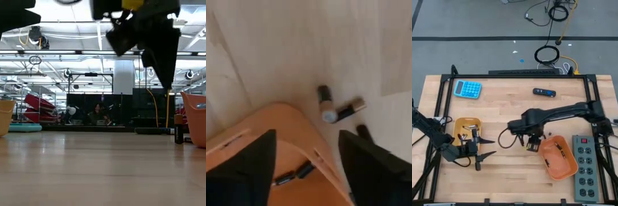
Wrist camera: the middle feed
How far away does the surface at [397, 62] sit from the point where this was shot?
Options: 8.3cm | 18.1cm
18.1cm
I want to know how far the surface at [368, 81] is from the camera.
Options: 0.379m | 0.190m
0.190m
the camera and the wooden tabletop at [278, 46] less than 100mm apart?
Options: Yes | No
No
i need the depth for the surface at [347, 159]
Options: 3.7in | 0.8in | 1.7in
3.7in
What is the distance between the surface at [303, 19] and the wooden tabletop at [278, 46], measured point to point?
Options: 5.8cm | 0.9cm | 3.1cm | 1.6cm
3.1cm
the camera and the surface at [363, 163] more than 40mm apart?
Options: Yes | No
Yes
